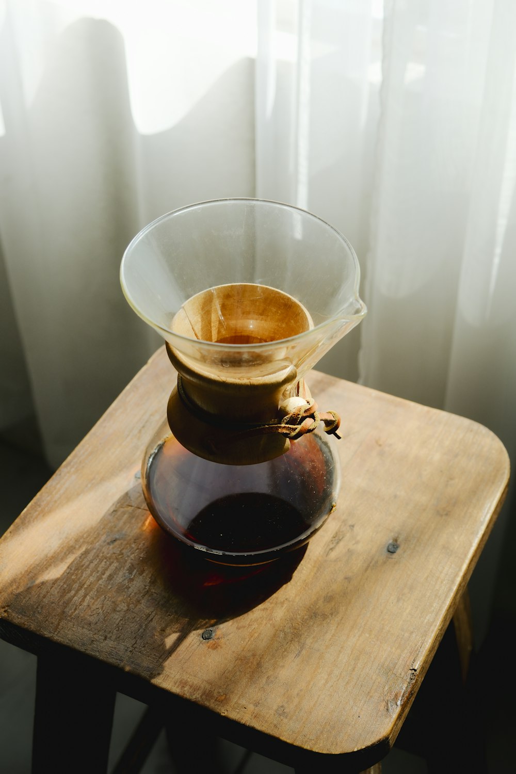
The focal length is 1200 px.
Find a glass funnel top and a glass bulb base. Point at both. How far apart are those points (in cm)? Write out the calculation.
Glass funnel top: at (241, 266), depth ≈ 63.4 cm
Glass bulb base: at (241, 498), depth ≈ 60.0 cm
Gap across the image ≈ 12.0 cm
Depth gap = 63.4 - 60.0 = 3.4 cm
Straight-line distance = √(gap across the image² + depth gap²) = √(12.0² + 3.4²) = 12.5 cm
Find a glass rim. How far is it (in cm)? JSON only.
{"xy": [243, 345], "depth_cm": 53.3}
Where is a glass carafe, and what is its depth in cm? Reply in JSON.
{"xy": [241, 372], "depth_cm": 56.0}
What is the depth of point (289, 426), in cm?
57.3
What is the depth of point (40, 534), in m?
0.65
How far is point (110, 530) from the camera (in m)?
0.65
